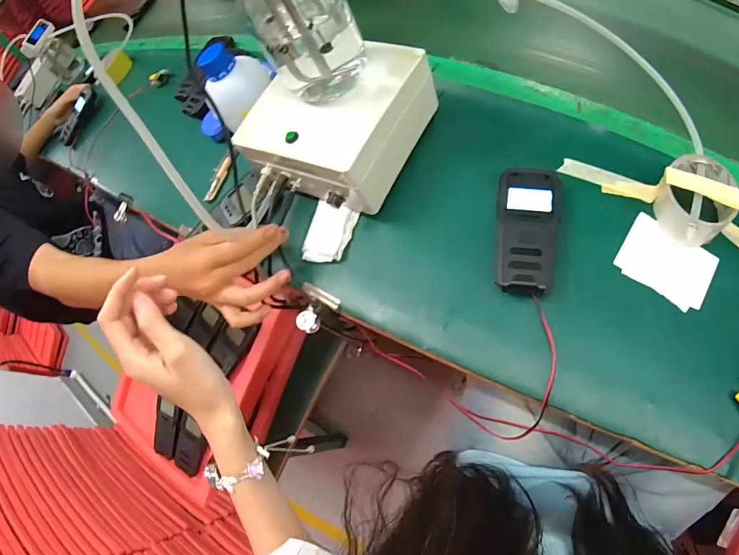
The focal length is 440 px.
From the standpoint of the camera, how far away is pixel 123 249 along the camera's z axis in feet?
2.80

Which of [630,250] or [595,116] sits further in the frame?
[595,116]

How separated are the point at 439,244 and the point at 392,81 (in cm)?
17.1

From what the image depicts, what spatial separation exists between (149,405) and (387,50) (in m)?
0.67

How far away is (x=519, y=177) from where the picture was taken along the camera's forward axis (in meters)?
0.41

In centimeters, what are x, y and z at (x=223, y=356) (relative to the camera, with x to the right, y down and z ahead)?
(-24.2, 11.9, 67.5)

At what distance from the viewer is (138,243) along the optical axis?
855 millimetres

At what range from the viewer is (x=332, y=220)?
0.47 m

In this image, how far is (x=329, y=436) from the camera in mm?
1070

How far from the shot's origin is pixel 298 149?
0.40 metres

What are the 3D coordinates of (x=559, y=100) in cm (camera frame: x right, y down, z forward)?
(20.5, -20.9, 43.5)

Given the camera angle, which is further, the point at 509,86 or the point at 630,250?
the point at 509,86

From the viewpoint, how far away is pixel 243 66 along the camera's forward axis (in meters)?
0.43

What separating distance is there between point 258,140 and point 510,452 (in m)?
0.47

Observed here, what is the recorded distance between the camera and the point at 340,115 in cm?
39.4

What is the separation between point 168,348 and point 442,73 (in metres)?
0.43

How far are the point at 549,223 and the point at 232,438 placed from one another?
13.09 inches

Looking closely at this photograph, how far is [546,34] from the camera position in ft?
2.50

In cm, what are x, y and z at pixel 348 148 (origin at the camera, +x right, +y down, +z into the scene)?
(-2.2, -11.4, 37.9)

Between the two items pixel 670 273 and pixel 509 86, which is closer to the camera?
pixel 670 273

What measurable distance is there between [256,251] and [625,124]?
0.42 meters
